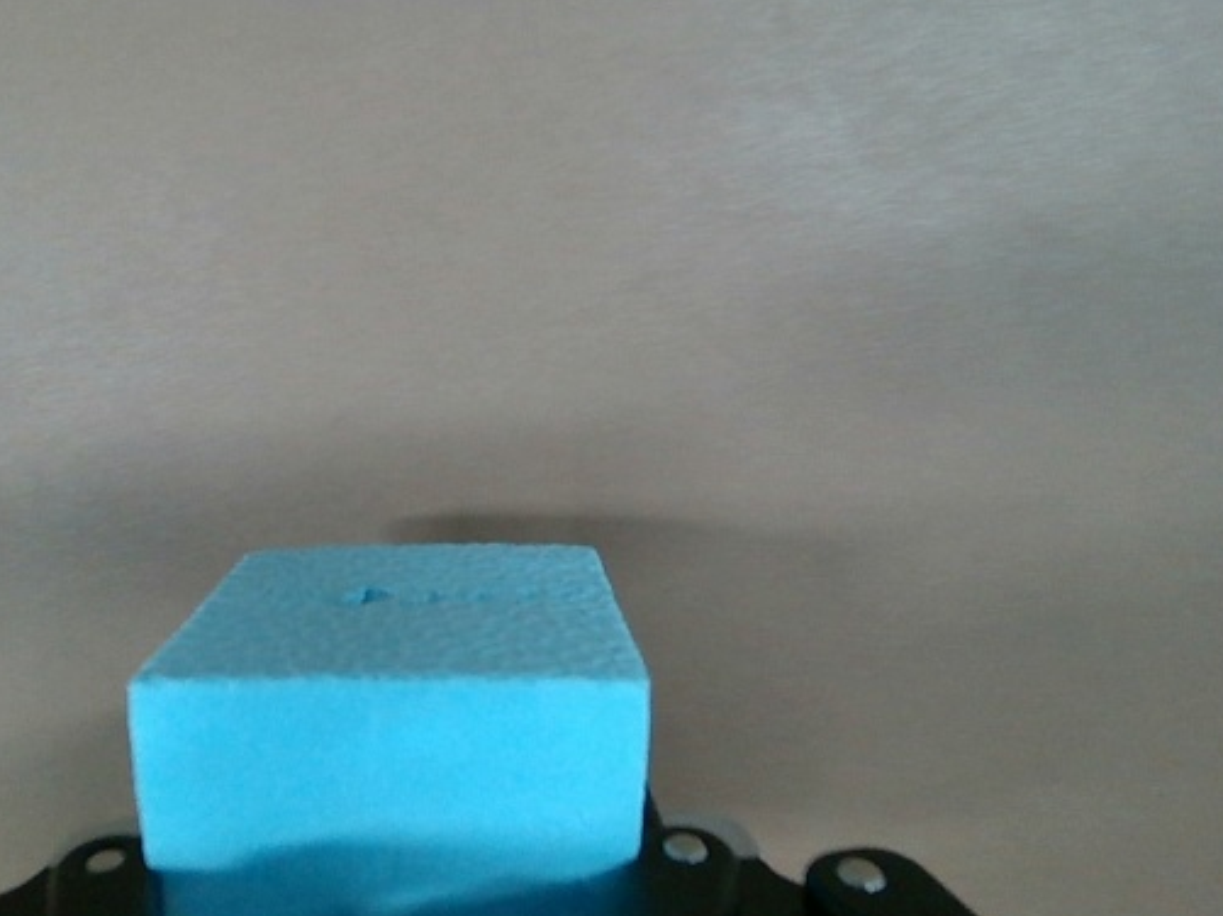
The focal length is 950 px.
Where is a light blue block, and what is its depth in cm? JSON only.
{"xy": [376, 724], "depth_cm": 10.2}
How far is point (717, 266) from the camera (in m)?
0.177
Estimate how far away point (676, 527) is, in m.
0.183
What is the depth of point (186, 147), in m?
0.185
